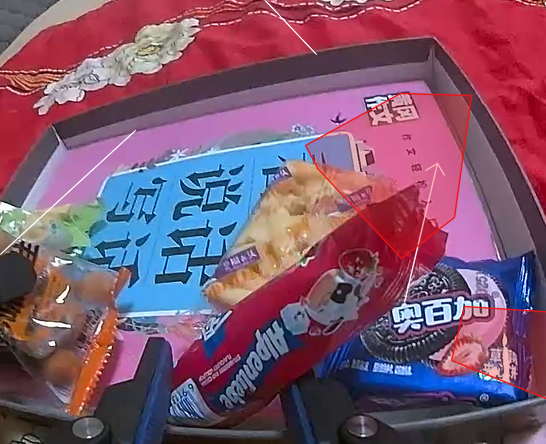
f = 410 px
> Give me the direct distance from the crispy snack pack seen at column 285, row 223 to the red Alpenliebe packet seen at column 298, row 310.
About 3.0 inches apart.
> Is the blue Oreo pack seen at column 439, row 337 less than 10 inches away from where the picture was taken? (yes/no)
Yes
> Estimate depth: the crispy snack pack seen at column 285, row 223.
Somewhere near 6.3 inches.
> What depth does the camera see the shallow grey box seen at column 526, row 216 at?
About 5.6 inches from the camera.
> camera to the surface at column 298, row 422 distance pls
Roughly 3.3 inches from the viewpoint.
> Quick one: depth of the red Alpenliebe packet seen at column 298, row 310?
Estimated at 3.5 inches.
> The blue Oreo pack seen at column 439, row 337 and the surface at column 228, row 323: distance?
Around 2.7 inches, point to point.
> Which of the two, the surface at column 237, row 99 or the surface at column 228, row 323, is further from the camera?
My answer is the surface at column 237, row 99.
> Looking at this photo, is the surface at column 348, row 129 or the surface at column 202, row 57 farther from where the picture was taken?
I'd go with the surface at column 202, row 57.
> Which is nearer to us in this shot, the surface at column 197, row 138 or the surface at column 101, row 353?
The surface at column 101, row 353.
